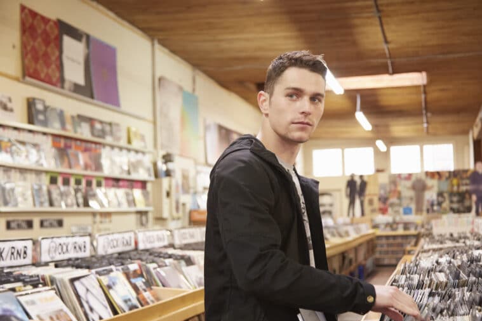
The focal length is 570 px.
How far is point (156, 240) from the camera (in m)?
5.523
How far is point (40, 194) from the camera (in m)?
6.785
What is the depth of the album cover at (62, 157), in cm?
719.1
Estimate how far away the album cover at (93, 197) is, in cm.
784.2
